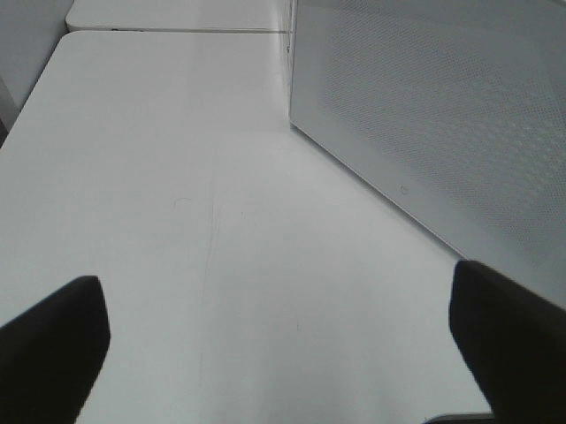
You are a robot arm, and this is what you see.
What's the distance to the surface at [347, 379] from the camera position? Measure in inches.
Depth: 13.7 in.
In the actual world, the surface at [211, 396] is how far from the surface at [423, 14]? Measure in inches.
It comes to 13.2 in.
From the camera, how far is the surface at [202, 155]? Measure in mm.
Looks like 515 mm.
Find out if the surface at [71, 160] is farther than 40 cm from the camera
Yes.
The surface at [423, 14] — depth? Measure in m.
The camera is 0.337 m from the surface at [423, 14].
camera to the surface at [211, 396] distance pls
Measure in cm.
Maybe 33.7 cm.
